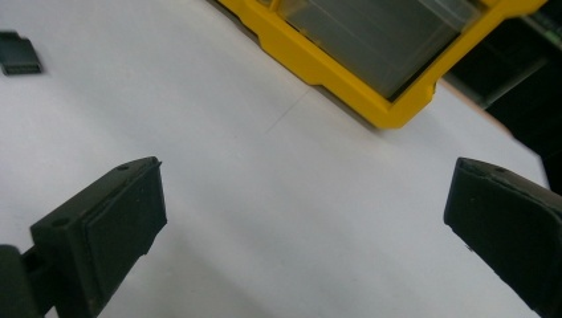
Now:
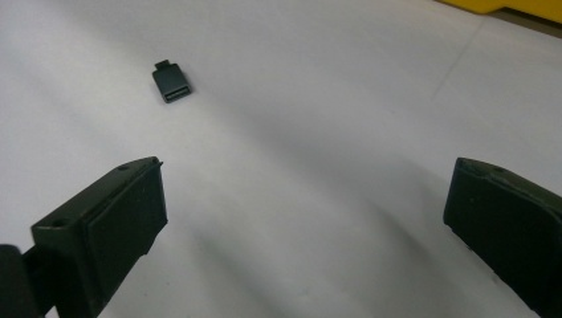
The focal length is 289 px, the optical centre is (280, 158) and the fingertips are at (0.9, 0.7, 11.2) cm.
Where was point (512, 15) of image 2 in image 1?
[325, 91]
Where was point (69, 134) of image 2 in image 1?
out of view
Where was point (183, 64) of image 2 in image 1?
[37, 42]
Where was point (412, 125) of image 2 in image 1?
[248, 149]
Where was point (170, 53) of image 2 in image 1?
[24, 27]
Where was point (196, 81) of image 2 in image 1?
[50, 64]
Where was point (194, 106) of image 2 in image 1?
[42, 88]
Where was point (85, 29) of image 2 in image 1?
out of view
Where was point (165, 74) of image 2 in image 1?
[10, 45]
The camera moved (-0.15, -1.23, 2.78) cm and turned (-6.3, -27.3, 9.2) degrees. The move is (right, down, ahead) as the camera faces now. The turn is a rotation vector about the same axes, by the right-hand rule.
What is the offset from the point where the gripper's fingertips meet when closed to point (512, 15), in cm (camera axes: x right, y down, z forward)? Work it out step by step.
Match in image 1: (325, 91)
Lens distortion: small
Without the rotation = (325, 91) rotated by (6.3, 27.3, -9.2) degrees = (477, 16)
Disparity in x = 477 - 512 = -35 px
Pixels from centre = 477 - 280 = 197 px
Depth = (focal length * move right - pixels from centre * move ahead) / disparity = (289 * (-0.15) - 197 * 2.78) / (-35) = (-43.35 - 547.66) / (-35) = -591.01 / (-35) = 16.9 cm
Right of the camera: about 13.7 cm
Down from the camera: about -8.5 cm
From the fingertips = (right, down, depth) - fingertips = (13.7, -8.5, 16.9) - (0.9, 0.7, 11.2) = (12.8, -9.2, 5.7) cm
If I closed now, would that point be between the fingertips? no
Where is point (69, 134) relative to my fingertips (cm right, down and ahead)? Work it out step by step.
Match in image 1: out of view, so can't triangulate
Estimated depth: about 13.6 cm
Right of the camera = (x - centre x) * depth / focal length = (69 - 280) * 13.6 / 289 = -9.9 cm
Down from the camera = (y - centre y) * depth / focal length = (134 - 158) * 13.6 / 289 = -1.1 cm
From the fingertips = (right, down, depth) - fingertips = (-9.9, -1.1, 13.6) - (0.9, 0.7, 11.2) = (-10.8, -1.8, 2.4) cm
If I closed now, would that point be between the fingertips? no
